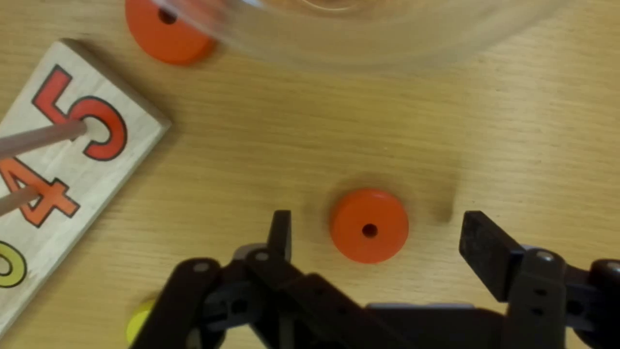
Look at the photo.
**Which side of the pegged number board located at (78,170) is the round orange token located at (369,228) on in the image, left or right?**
Right.

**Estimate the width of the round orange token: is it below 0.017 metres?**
No.

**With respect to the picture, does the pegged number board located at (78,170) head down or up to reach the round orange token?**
Down.

